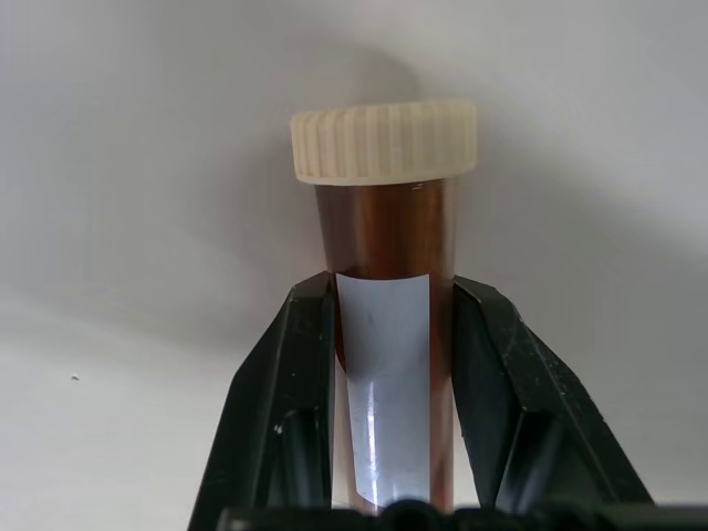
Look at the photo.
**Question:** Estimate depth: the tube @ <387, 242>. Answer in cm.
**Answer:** 7.9 cm, roughly.

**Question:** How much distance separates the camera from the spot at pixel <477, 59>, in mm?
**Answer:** Looks like 88 mm.

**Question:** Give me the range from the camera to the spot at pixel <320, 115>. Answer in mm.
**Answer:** The depth is 77 mm.

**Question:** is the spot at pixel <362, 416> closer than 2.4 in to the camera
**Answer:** Nope.

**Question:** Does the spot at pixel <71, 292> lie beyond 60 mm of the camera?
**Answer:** Yep.

